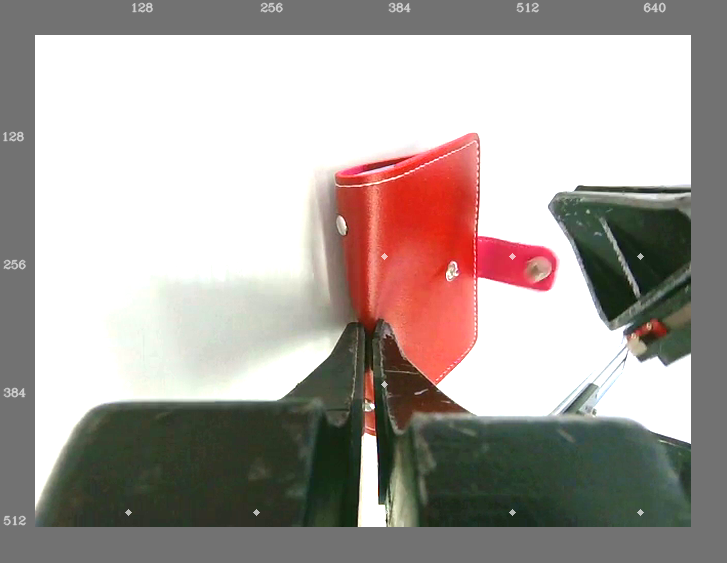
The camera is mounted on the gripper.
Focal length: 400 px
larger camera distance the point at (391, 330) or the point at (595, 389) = The point at (595, 389).
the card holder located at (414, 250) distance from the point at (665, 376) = 72.1cm.
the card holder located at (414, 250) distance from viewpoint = 14.7cm.
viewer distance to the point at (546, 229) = 28.2cm.
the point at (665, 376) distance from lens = 65.9cm.
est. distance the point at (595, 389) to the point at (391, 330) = 48.8cm.
